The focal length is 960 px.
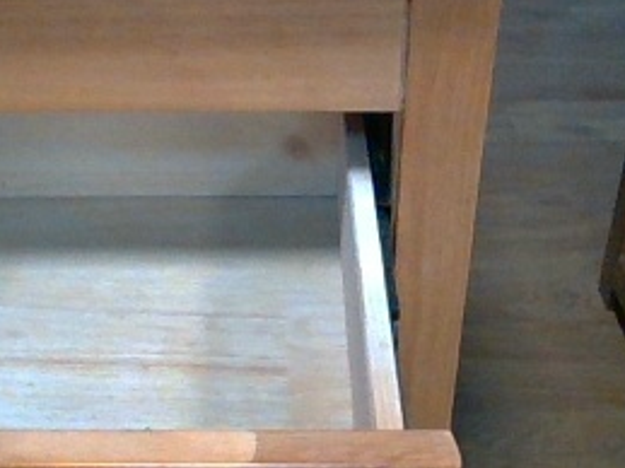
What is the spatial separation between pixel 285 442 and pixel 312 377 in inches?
6.39

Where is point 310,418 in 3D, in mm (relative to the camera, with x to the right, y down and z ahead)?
(-1, 76, 409)

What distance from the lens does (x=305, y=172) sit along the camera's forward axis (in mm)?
537

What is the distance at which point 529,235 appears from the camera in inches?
40.42

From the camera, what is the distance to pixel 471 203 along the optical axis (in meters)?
0.439

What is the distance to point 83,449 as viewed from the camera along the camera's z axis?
0.867 ft

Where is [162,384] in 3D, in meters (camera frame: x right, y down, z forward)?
(-0.066, 0.066, 0.428)

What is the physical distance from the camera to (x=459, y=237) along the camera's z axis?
1.481 ft

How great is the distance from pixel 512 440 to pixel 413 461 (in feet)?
1.841

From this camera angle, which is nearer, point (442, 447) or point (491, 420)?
point (442, 447)

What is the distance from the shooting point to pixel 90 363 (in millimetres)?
440

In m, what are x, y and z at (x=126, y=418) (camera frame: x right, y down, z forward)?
(-0.079, 0.078, 0.412)

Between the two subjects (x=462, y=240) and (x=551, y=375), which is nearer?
(x=462, y=240)

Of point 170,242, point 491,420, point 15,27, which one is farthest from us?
point 491,420

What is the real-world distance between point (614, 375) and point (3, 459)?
27.34 inches

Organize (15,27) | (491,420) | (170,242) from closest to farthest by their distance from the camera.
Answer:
(15,27)
(170,242)
(491,420)

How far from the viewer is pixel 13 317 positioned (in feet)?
1.532

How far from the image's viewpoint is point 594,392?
0.844 metres

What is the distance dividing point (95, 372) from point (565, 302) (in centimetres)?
60.7

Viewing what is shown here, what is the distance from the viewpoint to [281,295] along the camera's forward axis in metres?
0.476

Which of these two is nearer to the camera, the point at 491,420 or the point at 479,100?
the point at 479,100

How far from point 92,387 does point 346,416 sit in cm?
11.3

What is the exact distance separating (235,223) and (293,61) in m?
0.150
